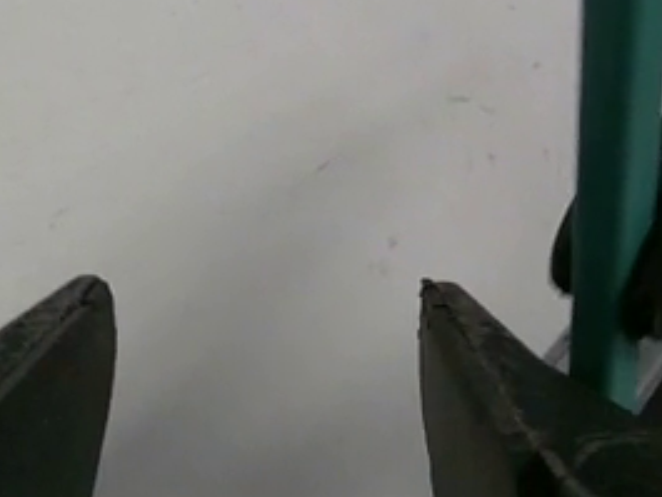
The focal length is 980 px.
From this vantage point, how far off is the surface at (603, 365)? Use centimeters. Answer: 10.9 cm
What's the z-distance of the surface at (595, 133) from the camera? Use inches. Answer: 3.8 in
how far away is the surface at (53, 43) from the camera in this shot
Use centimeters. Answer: 36.1 cm
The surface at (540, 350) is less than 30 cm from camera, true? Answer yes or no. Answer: no
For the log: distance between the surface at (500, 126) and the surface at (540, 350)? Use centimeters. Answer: 12.5 cm
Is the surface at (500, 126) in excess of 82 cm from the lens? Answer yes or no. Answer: no
